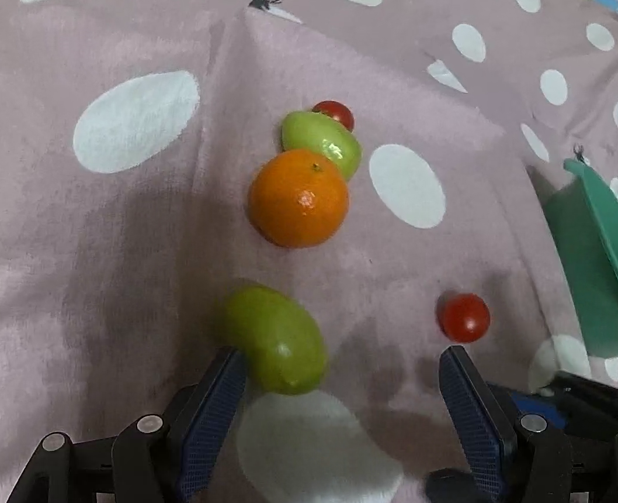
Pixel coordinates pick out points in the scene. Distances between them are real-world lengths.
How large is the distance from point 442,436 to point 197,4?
345 mm

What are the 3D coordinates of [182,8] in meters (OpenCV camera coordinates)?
(-0.102, -0.185, 0.219)

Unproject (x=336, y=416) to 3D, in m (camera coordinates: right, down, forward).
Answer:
(0.011, 0.074, 0.149)

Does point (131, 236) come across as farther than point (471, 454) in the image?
Yes

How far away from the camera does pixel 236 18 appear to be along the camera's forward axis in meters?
0.199

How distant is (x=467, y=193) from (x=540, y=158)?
0.259 m

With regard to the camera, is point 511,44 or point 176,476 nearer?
point 176,476

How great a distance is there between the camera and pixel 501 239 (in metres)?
0.252

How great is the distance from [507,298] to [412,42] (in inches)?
12.74

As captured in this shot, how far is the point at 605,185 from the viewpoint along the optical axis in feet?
1.000

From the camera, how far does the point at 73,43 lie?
161 millimetres

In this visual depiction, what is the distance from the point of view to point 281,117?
0.213m

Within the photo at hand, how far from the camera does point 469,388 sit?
86mm

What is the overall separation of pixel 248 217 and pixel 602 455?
16.8 cm

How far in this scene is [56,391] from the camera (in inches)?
3.75

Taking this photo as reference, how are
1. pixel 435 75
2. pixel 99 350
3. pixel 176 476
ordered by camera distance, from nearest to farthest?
pixel 176 476 < pixel 99 350 < pixel 435 75

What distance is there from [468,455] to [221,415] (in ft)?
0.226

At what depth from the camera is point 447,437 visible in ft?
0.540

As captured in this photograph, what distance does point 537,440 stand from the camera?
61mm

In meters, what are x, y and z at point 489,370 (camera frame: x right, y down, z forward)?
(0.113, 0.076, 0.198)

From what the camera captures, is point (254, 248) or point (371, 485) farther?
point (254, 248)

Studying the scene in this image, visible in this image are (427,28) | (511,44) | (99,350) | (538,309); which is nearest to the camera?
(99,350)

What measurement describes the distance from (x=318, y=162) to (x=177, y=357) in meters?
0.100
